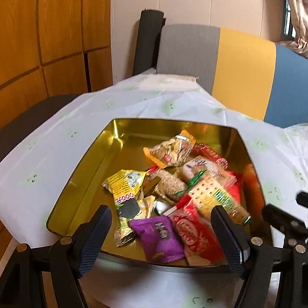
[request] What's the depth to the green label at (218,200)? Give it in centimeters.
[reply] about 20.1 cm
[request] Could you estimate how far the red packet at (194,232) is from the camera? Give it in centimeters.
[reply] about 17.7 cm
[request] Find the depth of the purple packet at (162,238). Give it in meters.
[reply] about 0.174 m
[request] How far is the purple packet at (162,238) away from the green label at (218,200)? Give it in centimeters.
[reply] about 8.9 cm
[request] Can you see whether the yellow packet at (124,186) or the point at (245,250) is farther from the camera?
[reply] the yellow packet at (124,186)
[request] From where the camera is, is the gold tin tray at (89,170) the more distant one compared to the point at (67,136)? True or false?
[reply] false
